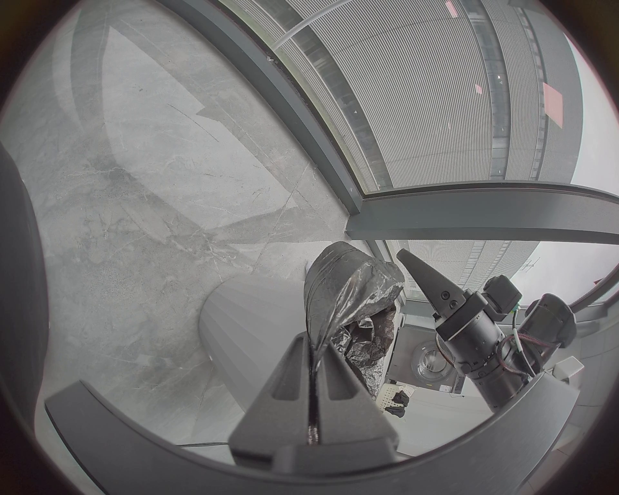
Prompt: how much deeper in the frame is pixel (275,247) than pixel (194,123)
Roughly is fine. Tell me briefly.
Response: Pixel (275,247) is more remote from the camera than pixel (194,123) by 0.16 m.

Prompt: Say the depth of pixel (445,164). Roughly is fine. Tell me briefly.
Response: The z-distance from the camera to pixel (445,164) is 0.38 m.

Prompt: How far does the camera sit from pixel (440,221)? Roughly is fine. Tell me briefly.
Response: The distance from the camera to pixel (440,221) is 0.41 m.

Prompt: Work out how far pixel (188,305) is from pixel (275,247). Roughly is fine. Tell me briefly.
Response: In the real scene, pixel (188,305) and pixel (275,247) are separated by 0.21 m, point to point.

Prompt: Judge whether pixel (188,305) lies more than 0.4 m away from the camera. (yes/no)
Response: No.

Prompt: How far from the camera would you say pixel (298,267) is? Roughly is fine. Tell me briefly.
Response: The z-distance from the camera to pixel (298,267) is 0.43 m.

